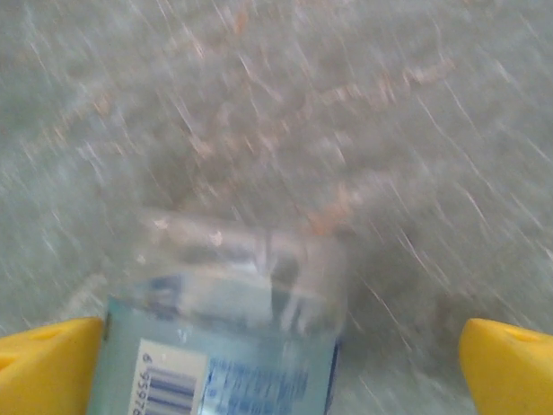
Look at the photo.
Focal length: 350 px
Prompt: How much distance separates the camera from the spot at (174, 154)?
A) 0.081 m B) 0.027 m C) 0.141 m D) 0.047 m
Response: C) 0.141 m

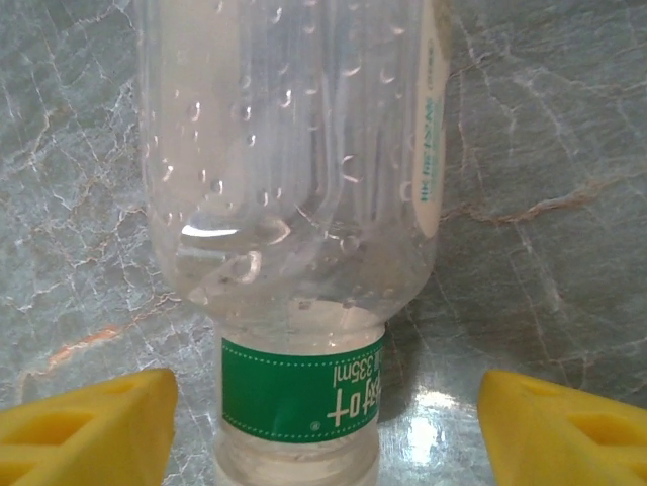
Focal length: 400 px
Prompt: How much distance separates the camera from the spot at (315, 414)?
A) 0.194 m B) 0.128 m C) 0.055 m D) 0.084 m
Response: D) 0.084 m

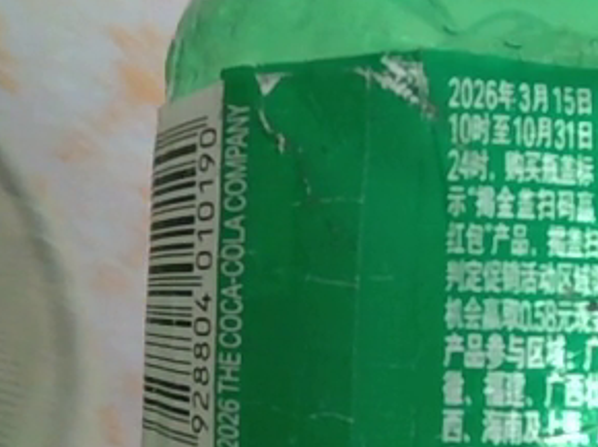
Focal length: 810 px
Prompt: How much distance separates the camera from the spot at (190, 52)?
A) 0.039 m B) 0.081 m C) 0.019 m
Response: B) 0.081 m

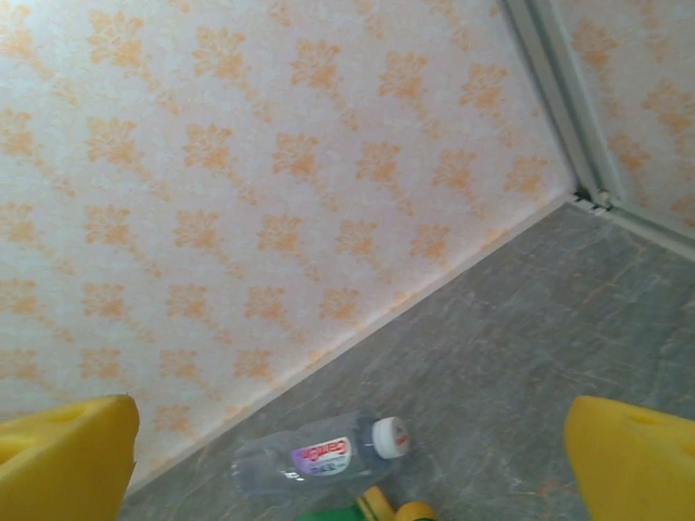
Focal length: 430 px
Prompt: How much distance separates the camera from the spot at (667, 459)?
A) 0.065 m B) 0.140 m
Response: A) 0.065 m

